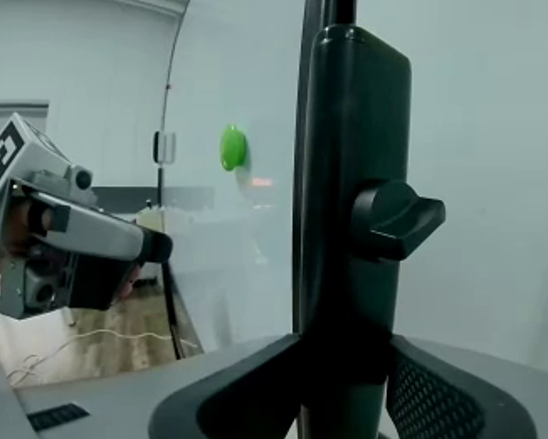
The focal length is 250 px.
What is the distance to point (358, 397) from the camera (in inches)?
3.72

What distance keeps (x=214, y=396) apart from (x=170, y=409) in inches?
0.55

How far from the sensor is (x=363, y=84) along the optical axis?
0.249ft

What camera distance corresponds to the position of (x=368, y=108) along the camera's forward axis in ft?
0.255

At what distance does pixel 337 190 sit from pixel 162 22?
327.0cm

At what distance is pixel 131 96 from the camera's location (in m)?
2.361

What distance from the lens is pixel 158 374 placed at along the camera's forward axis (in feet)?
0.256

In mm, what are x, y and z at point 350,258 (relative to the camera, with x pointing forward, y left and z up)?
(84, -26, -14)

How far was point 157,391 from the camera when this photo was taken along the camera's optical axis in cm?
6.8

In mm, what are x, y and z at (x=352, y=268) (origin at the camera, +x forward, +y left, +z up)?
(84, -27, -17)

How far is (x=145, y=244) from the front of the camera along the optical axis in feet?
0.649

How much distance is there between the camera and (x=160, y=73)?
2.416 meters
